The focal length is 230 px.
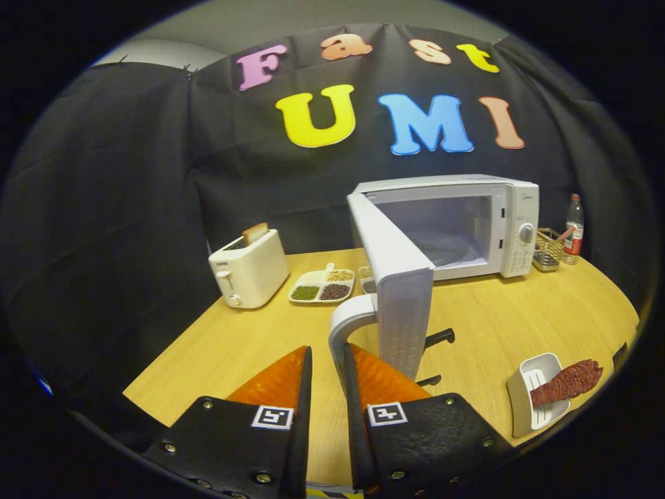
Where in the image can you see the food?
(566, 382)

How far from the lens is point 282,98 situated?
0.709 meters

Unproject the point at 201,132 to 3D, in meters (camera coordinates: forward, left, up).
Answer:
(0.748, 0.570, 0.600)

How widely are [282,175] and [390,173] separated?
405 mm

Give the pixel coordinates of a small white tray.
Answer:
(531, 402)

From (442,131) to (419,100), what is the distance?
171mm

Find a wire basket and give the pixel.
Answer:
(547,249)

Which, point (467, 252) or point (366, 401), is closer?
point (366, 401)

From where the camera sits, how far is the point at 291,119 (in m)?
0.743

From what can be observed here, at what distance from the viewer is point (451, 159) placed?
0.705 m

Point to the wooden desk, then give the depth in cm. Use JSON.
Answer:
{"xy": [501, 326], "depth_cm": 29.1}

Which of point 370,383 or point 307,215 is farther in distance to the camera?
point 307,215

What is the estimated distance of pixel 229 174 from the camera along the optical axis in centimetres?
82.9

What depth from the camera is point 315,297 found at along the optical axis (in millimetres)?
529

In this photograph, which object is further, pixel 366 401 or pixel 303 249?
pixel 303 249

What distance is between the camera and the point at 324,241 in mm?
888

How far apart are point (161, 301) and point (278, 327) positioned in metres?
0.545

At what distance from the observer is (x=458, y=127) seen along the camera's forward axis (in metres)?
0.648

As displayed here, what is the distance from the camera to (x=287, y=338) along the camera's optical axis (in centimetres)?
40.6

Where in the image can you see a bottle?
(573, 229)

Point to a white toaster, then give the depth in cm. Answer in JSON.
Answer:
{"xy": [249, 269], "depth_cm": 48.6}

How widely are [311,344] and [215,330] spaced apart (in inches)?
10.11

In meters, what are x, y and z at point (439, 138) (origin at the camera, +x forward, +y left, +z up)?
(0.685, -0.401, 0.478)
